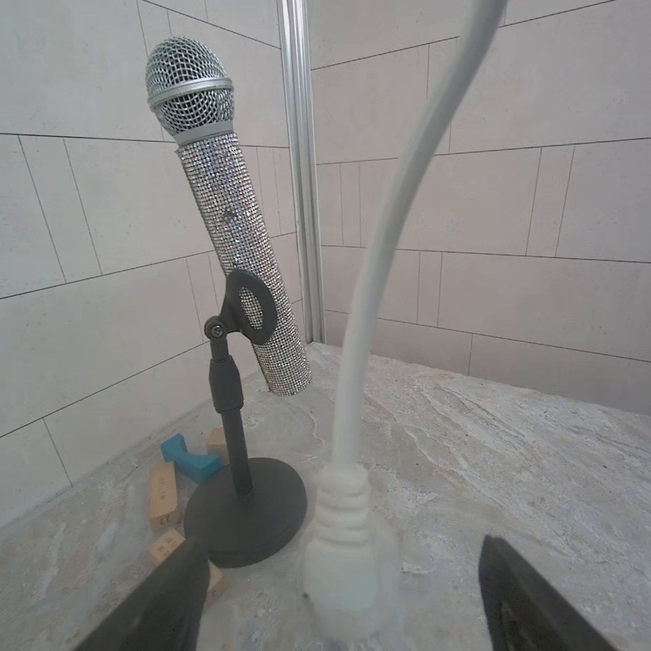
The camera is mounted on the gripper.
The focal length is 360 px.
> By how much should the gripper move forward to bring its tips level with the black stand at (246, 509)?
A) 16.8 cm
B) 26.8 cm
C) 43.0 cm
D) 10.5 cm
A
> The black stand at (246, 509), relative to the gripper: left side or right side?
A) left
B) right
A
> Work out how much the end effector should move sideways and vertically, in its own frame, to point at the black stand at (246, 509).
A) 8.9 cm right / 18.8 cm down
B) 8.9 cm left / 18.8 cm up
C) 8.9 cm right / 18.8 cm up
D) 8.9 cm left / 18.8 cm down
D
